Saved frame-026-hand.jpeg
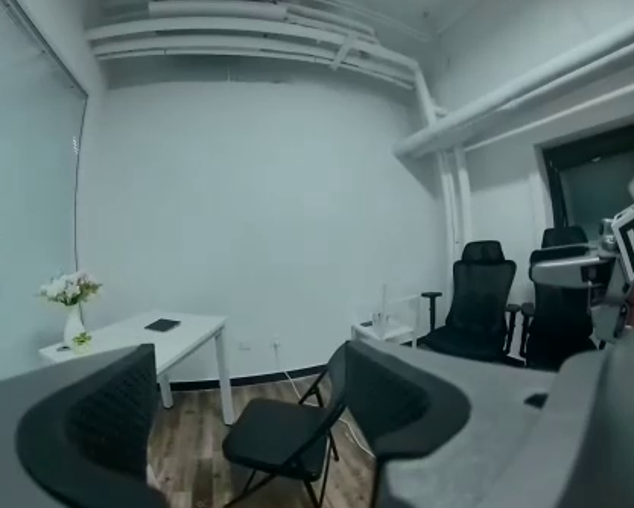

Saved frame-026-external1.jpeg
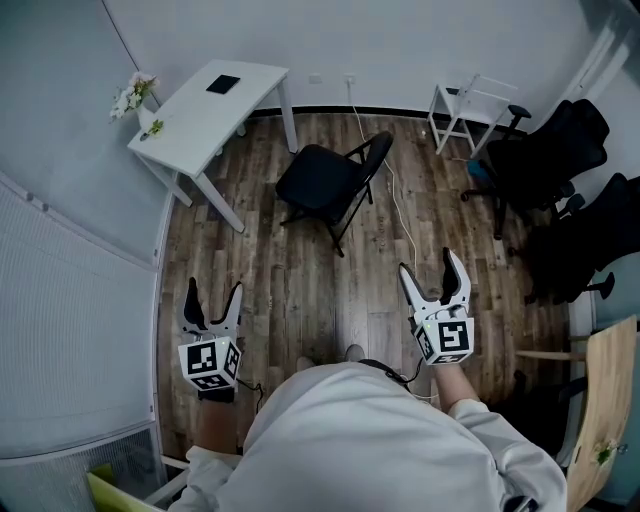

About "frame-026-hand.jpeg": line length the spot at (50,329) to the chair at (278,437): 1.34 m.
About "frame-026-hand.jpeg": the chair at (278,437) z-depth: 0.82 m.
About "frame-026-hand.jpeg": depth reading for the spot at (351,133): 2.14 m.
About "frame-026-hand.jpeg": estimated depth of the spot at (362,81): 2.23 m.
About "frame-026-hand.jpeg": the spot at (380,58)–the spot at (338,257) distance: 2.04 m.
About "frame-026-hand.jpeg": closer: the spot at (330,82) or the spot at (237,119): The spot at (237,119).
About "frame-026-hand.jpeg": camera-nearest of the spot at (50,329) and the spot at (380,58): The spot at (50,329).
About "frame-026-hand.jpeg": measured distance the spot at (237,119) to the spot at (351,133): 1.11 m.
